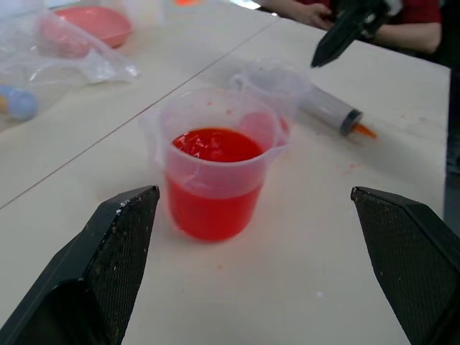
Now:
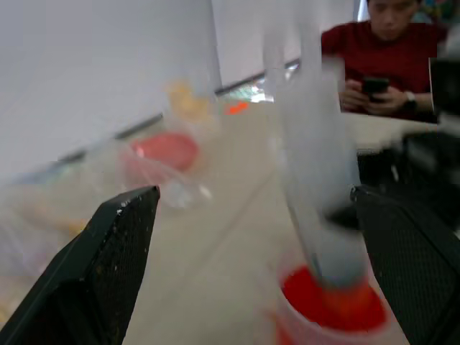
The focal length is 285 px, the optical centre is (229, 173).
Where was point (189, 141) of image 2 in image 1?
[123, 18]
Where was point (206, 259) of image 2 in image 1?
[119, 130]
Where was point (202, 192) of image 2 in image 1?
[128, 69]
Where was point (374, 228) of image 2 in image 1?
on the gripper
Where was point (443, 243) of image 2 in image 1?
on the gripper
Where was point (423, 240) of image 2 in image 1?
on the gripper
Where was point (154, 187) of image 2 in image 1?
on the gripper
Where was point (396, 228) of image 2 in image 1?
on the gripper
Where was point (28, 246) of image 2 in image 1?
out of view
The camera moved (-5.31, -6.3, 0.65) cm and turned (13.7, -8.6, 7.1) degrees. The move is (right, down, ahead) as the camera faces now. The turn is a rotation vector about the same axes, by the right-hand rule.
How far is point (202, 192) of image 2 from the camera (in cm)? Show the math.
In image 1: (128, 69)
Lens distortion: small
Corrected for the turn = (128, 69) rotated by (-13.7, 8.6, -7.1) degrees = (171, 153)
Disparity in y = 153 - 192 = -39 px
Pixels from centre = 153 - 173 = -20 px
Depth = (focal length * move down - pixels from centre * move ahead) / disparity = (285 * (-6.3) - (-20) * 0.65) / (-39) = (-1795.5 - (-13)) / (-39) = -1782.5 / (-39) = 45.7 cm
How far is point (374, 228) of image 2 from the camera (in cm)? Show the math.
In image 1: it moves with the camera, so can't triangulate
Depth ≈ 8.6 cm
